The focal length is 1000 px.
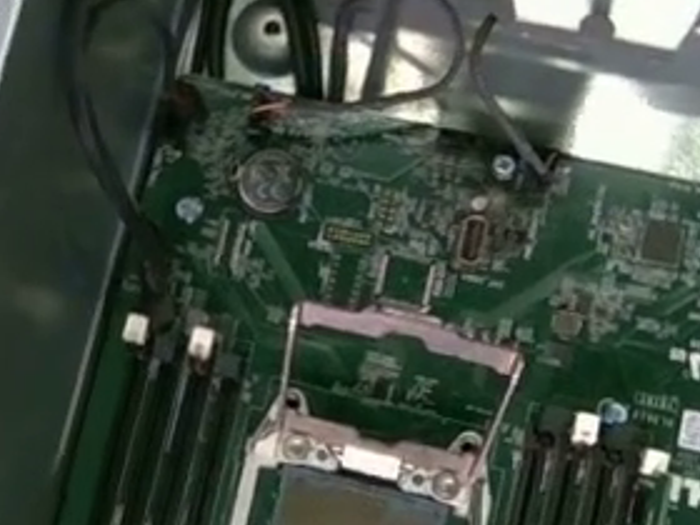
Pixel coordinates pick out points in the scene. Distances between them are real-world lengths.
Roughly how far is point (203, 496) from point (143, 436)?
2.6 cm

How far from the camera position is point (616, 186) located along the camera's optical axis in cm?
31.8

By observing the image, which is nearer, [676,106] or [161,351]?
[161,351]

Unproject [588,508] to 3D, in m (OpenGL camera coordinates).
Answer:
(0.069, -0.072, -0.301)

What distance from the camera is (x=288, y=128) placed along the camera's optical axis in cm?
32.1

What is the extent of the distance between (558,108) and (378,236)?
7.6 cm

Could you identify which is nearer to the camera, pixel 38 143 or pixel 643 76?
pixel 38 143

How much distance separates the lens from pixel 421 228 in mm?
317

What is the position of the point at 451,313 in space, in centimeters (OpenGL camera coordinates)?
(3.1, -1.6, -31.4)

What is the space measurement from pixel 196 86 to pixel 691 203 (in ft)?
0.527

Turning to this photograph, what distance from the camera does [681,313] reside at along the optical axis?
31.3cm

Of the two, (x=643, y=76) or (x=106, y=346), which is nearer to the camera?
(x=106, y=346)

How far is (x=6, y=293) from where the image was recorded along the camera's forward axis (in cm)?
22.8

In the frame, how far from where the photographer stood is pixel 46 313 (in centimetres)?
26.1

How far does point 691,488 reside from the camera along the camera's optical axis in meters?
0.308

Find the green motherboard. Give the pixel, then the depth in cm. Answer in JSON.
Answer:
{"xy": [663, 243], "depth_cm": 31.5}

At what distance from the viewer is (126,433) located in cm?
30.7

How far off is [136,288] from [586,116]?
0.158 m
